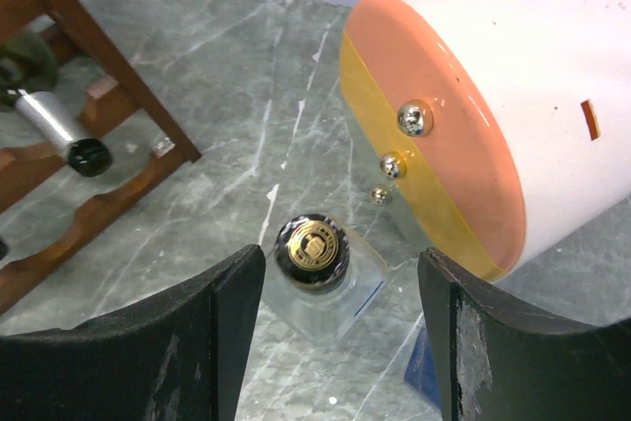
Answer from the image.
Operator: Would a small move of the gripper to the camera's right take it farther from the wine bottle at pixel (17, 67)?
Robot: yes
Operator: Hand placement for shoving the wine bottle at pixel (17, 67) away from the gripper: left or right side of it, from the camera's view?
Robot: right
